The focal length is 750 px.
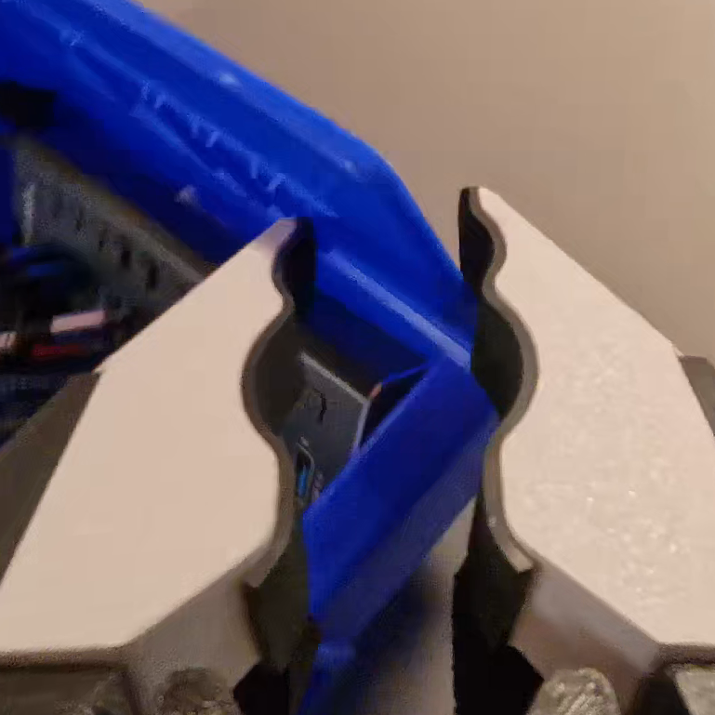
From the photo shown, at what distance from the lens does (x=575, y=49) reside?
0.224 m

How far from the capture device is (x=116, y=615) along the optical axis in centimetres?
6.9

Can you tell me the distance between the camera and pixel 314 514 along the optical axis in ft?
0.438

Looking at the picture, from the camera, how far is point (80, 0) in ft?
0.563

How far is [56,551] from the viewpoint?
75mm

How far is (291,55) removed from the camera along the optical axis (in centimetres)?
27.9
